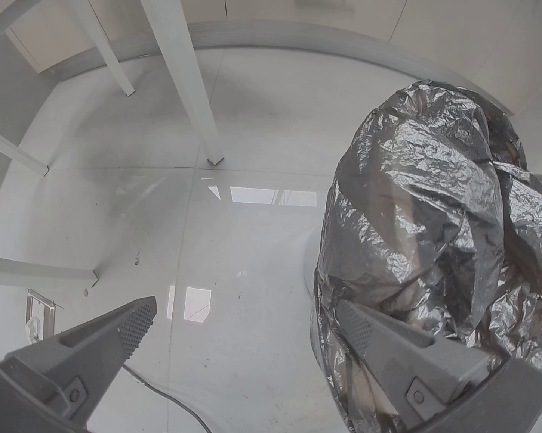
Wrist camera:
Depth to the point at (134, 155), please. (in metres) Tell me briefly. It's about 0.335 m away.
Can you tell how far the point at (160, 119) is from the camera? (in metres) Tell me briefly. Roughly 0.366 m from the viewpoint.
Tell me how far into the scene the point at (297, 195) sits, measured from the camera. (in metres) Tell me briefly. It's about 0.342 m away.
Estimate how far from the lens the point at (263, 134) is. (in metres) Tell me briefly. 0.373 m or so.
Say the depth of the point at (79, 263). (in metres) Tell me briefly. Somewhere near 0.261 m.
how far away is the point at (86, 104) from the camera in this shot
(in metres) Tell me briefly. The depth is 0.370 m.
Is the point at (117, 236) less than 0.2 m out from the lens? Answer yes or no. no
